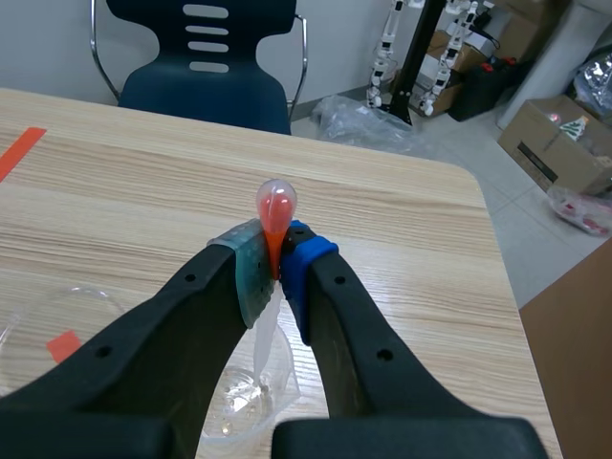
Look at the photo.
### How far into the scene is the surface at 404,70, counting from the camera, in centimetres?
It's about 161 centimetres away.

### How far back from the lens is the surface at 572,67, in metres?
The depth is 1.72 metres.

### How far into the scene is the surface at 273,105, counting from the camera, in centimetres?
103 centimetres or so.

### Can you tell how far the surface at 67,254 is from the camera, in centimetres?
I'd say 33 centimetres.

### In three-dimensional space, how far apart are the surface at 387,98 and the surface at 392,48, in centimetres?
Somewhere around 26 centimetres.

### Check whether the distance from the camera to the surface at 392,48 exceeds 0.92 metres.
yep

